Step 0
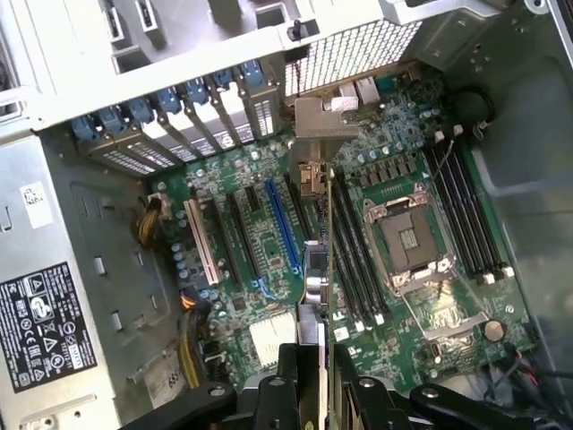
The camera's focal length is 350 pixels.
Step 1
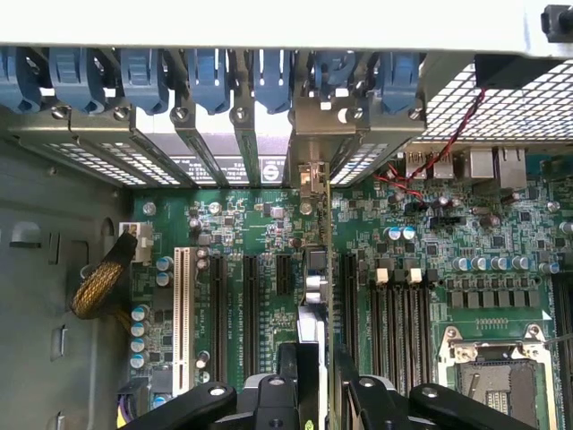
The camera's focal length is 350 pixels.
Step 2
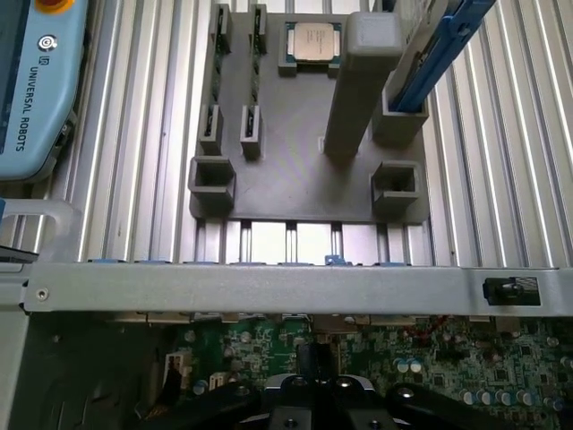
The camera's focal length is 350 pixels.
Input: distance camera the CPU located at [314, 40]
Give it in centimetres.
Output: 33.6 centimeters, roughly.
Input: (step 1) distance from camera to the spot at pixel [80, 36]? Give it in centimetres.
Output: About 7.7 centimeters from the camera.
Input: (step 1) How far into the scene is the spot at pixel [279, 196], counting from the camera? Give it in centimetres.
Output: 23.2 centimeters from the camera.
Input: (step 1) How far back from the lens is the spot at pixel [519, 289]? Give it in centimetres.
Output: The camera is 23.2 centimeters from the spot at pixel [519, 289].
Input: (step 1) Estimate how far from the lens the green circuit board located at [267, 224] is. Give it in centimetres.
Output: Estimated at 23.0 centimeters.
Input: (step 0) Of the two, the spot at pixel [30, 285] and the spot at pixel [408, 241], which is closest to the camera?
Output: The spot at pixel [30, 285], by the look of it.
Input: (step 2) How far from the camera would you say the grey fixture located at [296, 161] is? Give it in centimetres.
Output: Estimated at 31.8 centimeters.
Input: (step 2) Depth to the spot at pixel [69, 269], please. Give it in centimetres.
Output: I'd say 12.5 centimeters.
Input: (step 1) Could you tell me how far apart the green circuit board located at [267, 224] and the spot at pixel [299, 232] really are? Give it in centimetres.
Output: Roughly 2.1 centimeters in a straight line.
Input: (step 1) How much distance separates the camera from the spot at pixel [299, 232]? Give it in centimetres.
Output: About 23.0 centimeters from the camera.
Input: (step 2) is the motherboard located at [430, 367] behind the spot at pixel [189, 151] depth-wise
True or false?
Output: False
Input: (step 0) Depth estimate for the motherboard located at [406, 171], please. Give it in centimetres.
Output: About 35.7 centimeters from the camera.
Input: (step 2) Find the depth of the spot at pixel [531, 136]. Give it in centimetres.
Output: Close to 33.2 centimeters.
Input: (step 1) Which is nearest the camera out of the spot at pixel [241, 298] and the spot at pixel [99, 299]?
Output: The nearer one is the spot at pixel [99, 299].
